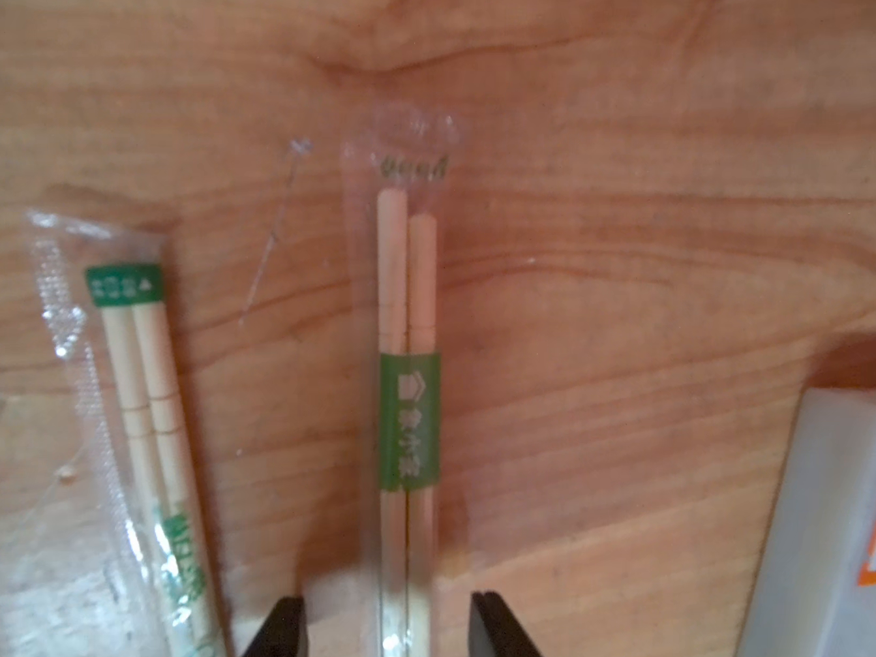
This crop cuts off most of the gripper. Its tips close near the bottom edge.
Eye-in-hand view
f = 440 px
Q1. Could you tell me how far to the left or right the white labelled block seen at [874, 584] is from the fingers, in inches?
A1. Right 5 inches

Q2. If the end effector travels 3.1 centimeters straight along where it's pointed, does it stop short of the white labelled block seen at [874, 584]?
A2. No

